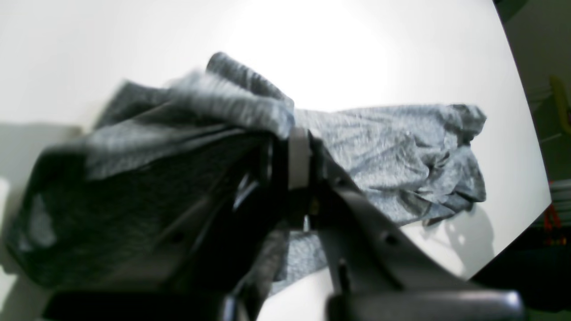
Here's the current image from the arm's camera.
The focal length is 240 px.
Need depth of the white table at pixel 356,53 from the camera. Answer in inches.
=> Approx. 11.8 in.
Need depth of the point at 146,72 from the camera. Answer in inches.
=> Approx. 7.1 in.
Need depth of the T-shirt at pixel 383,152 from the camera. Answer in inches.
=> Approx. 10.5 in.
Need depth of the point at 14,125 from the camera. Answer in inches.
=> Approx. 5.4 in.
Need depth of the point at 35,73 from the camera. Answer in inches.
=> Approx. 5.8 in.
